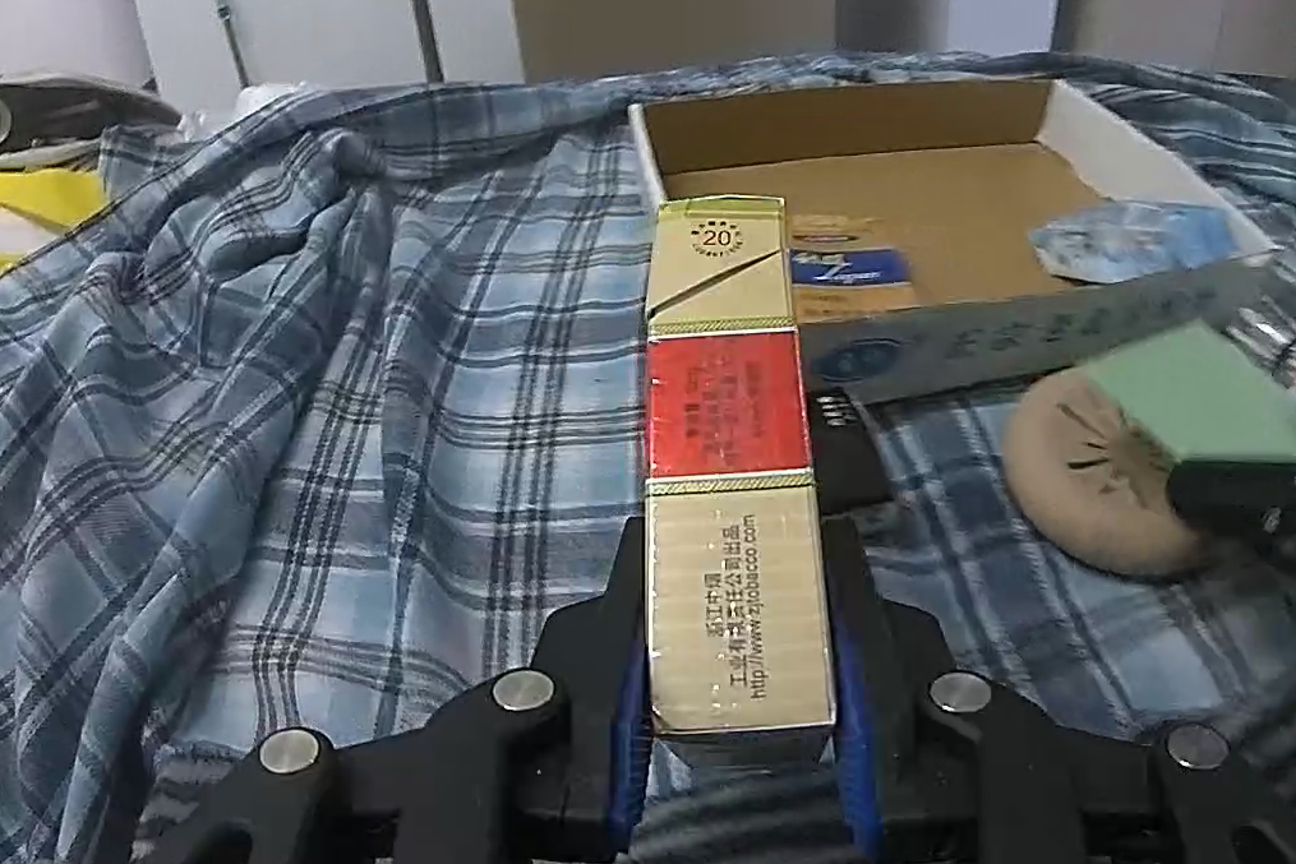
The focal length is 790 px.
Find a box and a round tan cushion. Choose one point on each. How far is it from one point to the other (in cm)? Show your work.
Box: pixel (737, 574), depth ≈ 9.4 cm
Round tan cushion: pixel (1084, 477), depth ≈ 21.2 cm
Offset across the image ≈ 10.2 cm
Depth offset = 21.2 − 9.4 = 11.8 cm
Distance = √(offset across the image² + depth offset²) = √(10.2² + 11.8²) = 15.6 cm
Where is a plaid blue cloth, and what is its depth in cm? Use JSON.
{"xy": [296, 437], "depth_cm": 24.4}
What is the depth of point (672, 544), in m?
0.097
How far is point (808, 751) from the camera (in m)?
0.091
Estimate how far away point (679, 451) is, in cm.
10.5
